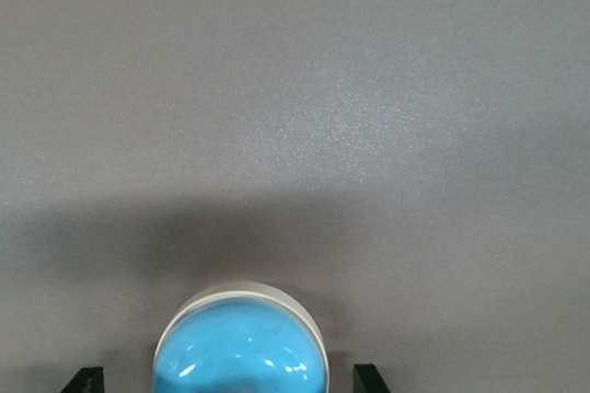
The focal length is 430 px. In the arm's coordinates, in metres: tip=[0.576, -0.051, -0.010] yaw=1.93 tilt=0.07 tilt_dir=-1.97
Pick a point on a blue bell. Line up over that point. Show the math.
Blue bell: pixel (241, 383)
Where the gripper would land: (228, 373)
Offset right in the picture ≈ 0.008 m
Offset up in the picture ≈ 0.013 m (measured parallel to the ground, though from here the point appears below the landing spot)
Picture right, in the arm's axes = (cos(yaw), sin(yaw)) = (cos(1.93), sin(1.93)) = (-0.352, 0.936)
Picture up, in the arm's axes = (-sin(yaw), cos(yaw)) = (-0.936, -0.352)
Move = offset right * picture right + offset up * picture up = 0.008 * (-0.352, 0.936) + 0.013 * (-0.936, -0.352) = (-0.015, 0.003) m
New position = tip + move = (0.576, -0.051) + (-0.015, 0.003) = (0.561, -0.048) m
Distance to move = sqrt((-0.015)^2 + 0.003^2) = 0.015 m
Lined up before moving (within 0.02 m)? 0.015 < 0.02, so yes
